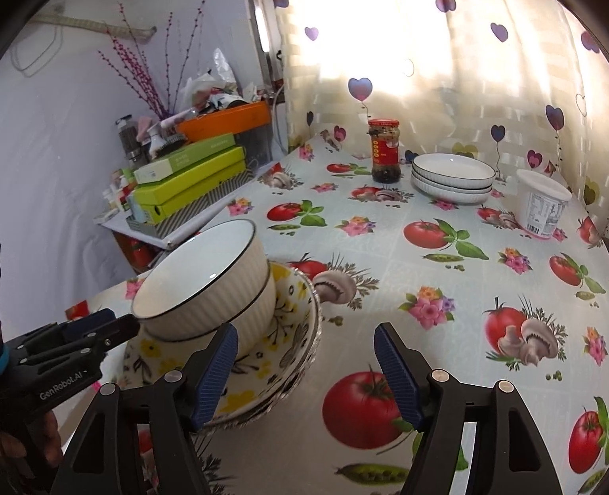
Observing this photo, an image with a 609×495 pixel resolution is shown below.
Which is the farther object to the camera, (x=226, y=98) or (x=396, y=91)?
(x=226, y=98)

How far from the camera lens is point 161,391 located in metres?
0.059

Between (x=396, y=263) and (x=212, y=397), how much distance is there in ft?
0.847

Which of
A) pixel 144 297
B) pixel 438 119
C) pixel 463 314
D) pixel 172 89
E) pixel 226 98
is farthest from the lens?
pixel 172 89

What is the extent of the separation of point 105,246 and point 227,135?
80.3 centimetres

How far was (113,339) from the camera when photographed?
0.126 meters

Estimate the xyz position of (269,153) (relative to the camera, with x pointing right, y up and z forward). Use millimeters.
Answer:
(-121, 325, 794)

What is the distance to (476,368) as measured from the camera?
154 mm

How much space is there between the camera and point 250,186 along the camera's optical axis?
514 mm

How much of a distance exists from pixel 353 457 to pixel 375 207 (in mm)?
368

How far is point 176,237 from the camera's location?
0.464m

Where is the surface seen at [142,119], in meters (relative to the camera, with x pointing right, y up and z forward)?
(-0.700, 0.570, 0.779)

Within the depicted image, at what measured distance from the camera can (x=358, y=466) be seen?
0.378ft

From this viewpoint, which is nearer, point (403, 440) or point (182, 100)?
point (403, 440)

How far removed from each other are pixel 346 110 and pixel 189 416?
0.691 m

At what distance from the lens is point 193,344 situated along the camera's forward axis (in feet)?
0.438

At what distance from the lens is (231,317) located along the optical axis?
0.143 meters

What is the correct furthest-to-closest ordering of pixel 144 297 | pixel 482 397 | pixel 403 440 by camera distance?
pixel 144 297
pixel 403 440
pixel 482 397

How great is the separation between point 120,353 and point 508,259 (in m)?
0.525

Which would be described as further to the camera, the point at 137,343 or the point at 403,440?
the point at 137,343

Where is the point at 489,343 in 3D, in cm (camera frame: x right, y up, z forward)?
(17.7, -8.7, 16.8)

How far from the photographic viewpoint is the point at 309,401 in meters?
0.167

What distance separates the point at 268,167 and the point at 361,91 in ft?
1.243
